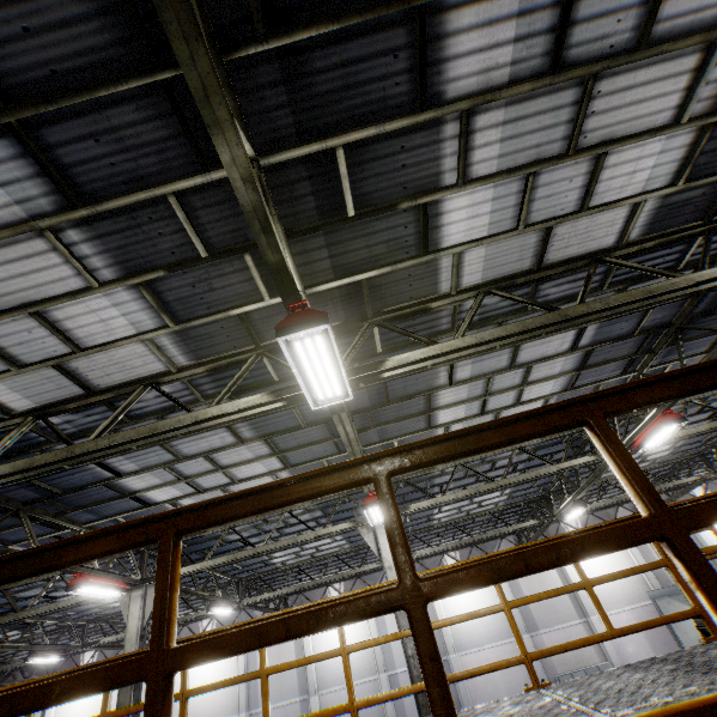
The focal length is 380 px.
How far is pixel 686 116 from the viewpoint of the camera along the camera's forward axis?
4.83m

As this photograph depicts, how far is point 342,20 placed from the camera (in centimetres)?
334

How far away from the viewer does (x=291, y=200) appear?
454 cm

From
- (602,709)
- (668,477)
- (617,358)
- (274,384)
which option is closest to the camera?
(602,709)

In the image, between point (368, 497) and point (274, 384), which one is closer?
point (274, 384)

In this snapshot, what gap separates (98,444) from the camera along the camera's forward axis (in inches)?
221

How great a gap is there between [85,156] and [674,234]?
27.2 ft

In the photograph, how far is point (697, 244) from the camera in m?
6.89

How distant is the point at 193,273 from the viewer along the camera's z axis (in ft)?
16.4

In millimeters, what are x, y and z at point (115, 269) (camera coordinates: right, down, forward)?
(-3033, -1103, 4696)

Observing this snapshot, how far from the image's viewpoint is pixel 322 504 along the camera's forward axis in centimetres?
1293

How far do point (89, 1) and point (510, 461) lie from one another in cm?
1297

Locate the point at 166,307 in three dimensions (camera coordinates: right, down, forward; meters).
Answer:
(-2.69, -0.72, 5.30)

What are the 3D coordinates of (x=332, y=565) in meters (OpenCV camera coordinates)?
(-1.45, 11.15, 20.58)

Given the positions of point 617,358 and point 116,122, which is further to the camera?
point 617,358

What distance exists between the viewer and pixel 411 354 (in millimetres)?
5732

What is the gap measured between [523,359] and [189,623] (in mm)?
27019

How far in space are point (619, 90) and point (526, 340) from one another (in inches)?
173

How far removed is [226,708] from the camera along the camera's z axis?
2135 cm

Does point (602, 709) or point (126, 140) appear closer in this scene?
point (602, 709)

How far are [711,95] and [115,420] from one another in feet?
30.1

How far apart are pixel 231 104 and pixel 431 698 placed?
14.4 feet

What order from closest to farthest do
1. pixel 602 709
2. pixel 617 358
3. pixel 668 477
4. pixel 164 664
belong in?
pixel 164 664 → pixel 602 709 → pixel 617 358 → pixel 668 477
